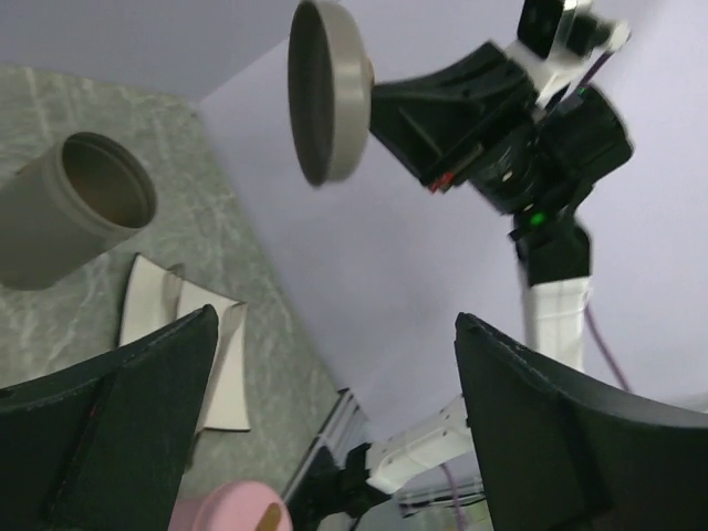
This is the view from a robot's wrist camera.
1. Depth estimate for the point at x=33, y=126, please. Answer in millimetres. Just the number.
541
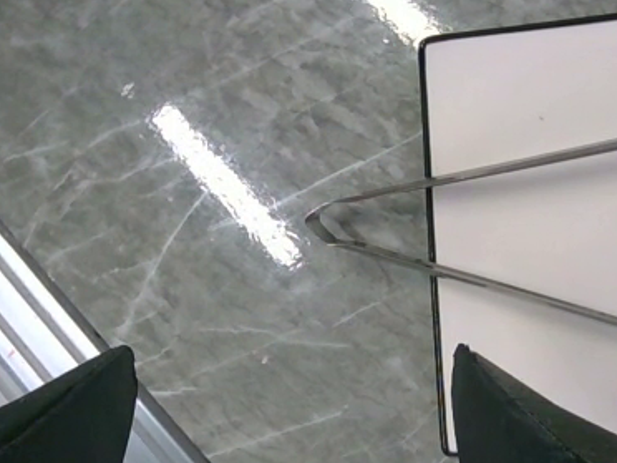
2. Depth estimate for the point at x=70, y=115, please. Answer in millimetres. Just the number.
419
